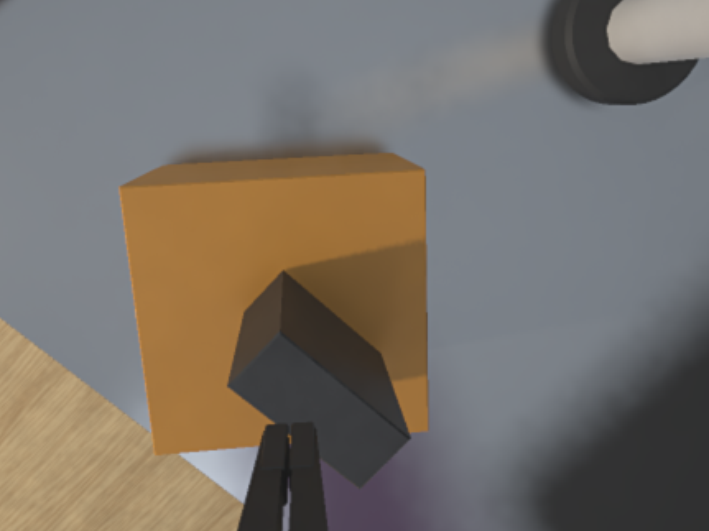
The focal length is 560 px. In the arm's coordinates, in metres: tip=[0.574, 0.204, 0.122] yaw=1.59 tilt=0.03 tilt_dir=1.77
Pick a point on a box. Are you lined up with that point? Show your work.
Box: at (318, 378)
Spot straight below the gripper: (291, 374)
Offset right in the picture: about 0.010 m
Offset up in the picture: about -0.002 m
Picture right, in the arm's axes = (cos(yaw), sin(yaw)) = (cos(1.59), sin(1.59)) = (-0.019, 1.000)
Picture up, in the arm's axes = (-sin(yaw), cos(yaw)) = (-1.000, -0.019)
Move = offset right * picture right + offset up * picture up = 0.010 * (-0.019, 1.000) + (-0.002) * (-1.000, -0.019) = (0.002, 0.010) m
Target = tip + move = (0.574, 0.204) + (0.002, 0.010) = (0.576, 0.214) m
Length of the move = sqrt(0.002^2 + 0.010^2) = 0.010 m
Lined up (within 0.02 m)? 0.010 < 0.02, so yes
